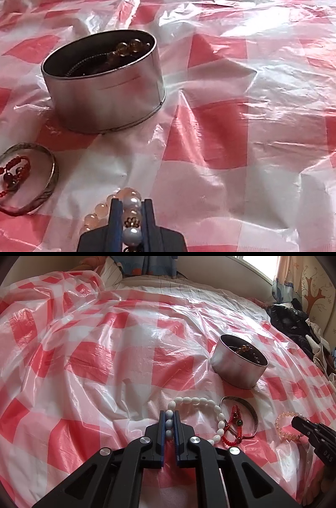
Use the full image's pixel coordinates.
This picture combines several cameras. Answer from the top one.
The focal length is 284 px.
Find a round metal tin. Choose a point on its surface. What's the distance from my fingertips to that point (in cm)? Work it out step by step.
Where the fingertips would meet: pixel (134, 218), depth ≈ 12.9 cm
Round metal tin: pixel (105, 98), depth ≈ 19.9 cm
Forward = object depth - fingertip depth = 19.9 - 12.9 = 7.0 cm
Right of the fingertips ≈ -2.0 cm
Down from the fingertips ≈ -6.6 cm
Straight-line distance = √(forward² + right² + down²) = √(7.0² + (-2.0)² + (-6.6)²) = 9.8 cm
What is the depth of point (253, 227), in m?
0.134
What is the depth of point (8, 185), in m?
0.192
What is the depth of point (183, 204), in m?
0.155
